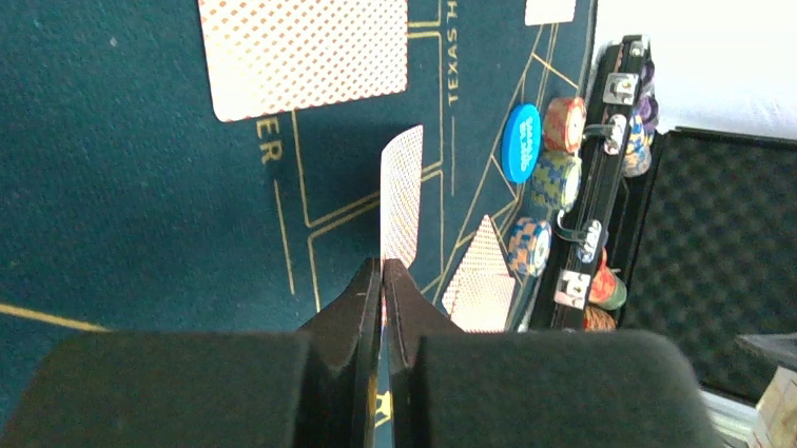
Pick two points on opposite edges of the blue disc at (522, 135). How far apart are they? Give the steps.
Actual size ≈ 5.1 cm
Edges: (512, 182), (530, 103)
Size in pixels = √((530 − 512)² + (182 − 103)²) = 81 px
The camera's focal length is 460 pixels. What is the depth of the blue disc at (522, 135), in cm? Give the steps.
Depth = focal length × actual size ÷ size in pixels = 460 × 5.1 ÷ 81 = 29.0 cm
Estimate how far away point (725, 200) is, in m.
0.534
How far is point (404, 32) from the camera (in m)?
0.178
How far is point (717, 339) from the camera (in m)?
0.509
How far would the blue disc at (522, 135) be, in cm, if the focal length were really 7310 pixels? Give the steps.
Depth = focal length × actual size ÷ size in pixels = 7310 × 5.1 ÷ 81 = 460.3 cm
